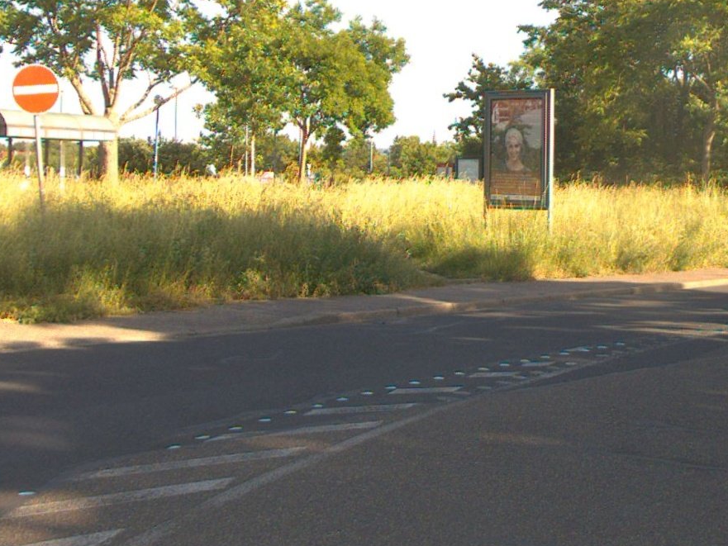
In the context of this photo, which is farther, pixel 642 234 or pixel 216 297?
pixel 642 234

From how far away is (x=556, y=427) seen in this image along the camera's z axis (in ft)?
28.0

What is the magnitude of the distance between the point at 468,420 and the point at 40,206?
1114cm

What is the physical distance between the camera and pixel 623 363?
37.8 ft

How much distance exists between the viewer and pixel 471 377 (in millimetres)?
10607

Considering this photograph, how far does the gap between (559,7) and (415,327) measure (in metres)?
44.4

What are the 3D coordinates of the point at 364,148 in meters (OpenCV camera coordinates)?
(-0.01, -4.86, 54.60)

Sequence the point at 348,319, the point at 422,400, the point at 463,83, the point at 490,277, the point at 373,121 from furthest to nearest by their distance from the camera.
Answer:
the point at 463,83, the point at 373,121, the point at 490,277, the point at 348,319, the point at 422,400

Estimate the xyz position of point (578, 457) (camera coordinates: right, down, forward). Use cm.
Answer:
(120, 98, 746)

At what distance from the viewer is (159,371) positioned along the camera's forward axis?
1107cm

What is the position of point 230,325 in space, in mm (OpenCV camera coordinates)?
(-1450, 539, 14809)

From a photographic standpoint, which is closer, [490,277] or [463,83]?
[490,277]

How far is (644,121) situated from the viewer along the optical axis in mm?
52270

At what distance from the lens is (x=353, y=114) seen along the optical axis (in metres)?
54.6

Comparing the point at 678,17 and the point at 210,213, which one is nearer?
the point at 210,213

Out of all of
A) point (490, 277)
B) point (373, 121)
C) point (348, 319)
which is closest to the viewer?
point (348, 319)

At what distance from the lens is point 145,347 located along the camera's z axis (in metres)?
12.8

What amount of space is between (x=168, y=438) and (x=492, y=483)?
2.22m

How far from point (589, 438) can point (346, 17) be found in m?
47.4

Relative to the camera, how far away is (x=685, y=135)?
2375 inches

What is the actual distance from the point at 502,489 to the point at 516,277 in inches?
550

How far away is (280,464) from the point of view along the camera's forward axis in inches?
287

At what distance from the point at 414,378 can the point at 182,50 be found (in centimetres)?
3829
